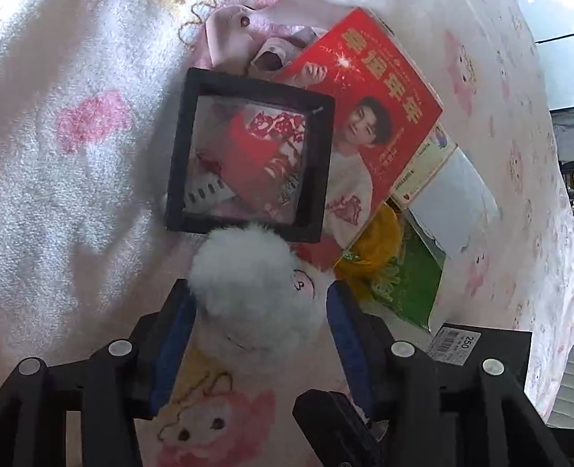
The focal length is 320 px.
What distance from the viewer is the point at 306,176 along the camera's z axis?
14.8 centimetres

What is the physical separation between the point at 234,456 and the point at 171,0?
242 mm

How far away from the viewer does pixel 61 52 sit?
85 mm

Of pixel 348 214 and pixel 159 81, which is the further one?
pixel 348 214

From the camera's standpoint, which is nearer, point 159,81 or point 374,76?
point 159,81

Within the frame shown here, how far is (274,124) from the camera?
0.147 metres

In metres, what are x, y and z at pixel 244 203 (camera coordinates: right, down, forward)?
(-0.020, -0.014, 0.147)

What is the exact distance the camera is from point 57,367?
6.6cm

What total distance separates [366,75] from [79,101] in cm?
14.7

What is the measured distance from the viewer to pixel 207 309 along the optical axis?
117 millimetres

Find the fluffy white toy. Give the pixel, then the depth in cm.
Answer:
[254, 287], 12.1 cm

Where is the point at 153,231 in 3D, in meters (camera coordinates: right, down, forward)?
(-0.055, 0.000, 0.124)

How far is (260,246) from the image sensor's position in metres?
0.125

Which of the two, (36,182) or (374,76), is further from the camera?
(374,76)

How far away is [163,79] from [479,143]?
0.338 meters

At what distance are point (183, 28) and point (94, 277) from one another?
11.3 cm

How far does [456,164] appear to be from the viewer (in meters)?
0.236

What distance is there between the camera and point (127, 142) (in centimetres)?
11.1
